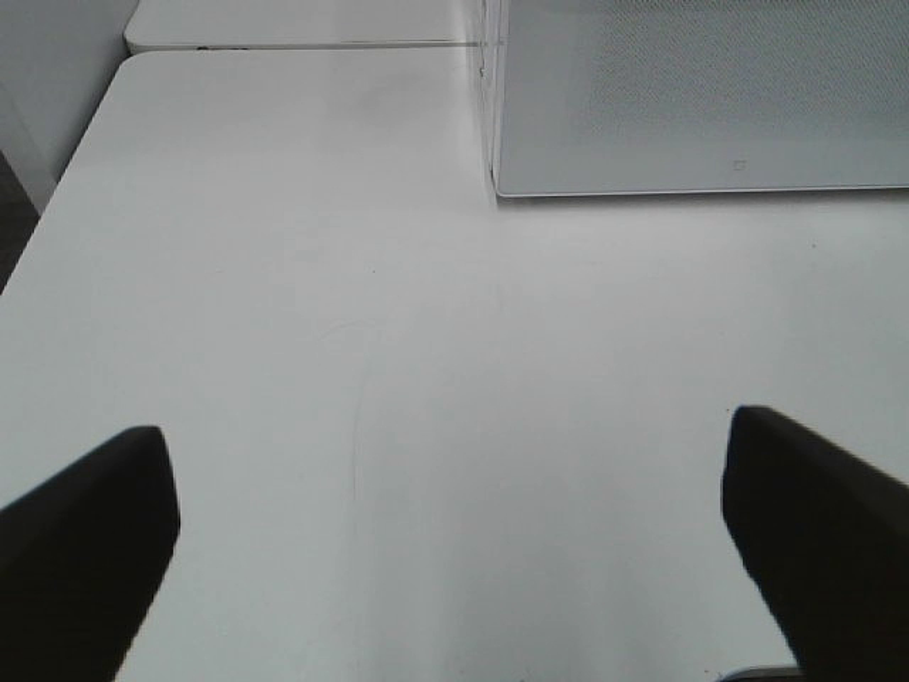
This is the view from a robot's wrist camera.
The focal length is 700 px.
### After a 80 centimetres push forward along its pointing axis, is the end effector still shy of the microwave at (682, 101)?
No.

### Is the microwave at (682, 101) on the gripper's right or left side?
right

